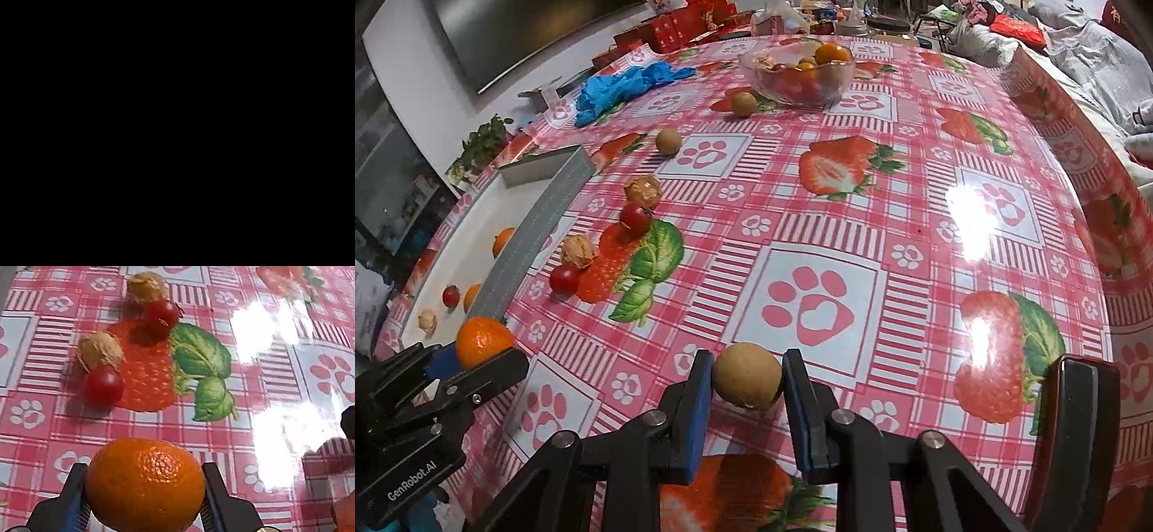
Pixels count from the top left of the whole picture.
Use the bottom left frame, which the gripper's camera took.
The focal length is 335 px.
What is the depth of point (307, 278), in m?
0.303
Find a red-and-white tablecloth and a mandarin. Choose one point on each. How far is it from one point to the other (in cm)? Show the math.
Red-and-white tablecloth: pixel (332, 320), depth ≈ 26.4 cm
Mandarin: pixel (145, 490), depth ≈ 9.1 cm
Difference in the image plane ≈ 19.1 cm
Depth difference = 26.4 - 9.1 = 17.3 cm
Total distance = √(difference in the image plane² + depth difference²) = √(19.1² + 17.3²) = 25.8 cm
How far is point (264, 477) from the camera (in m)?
0.167
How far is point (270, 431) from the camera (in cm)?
18.6
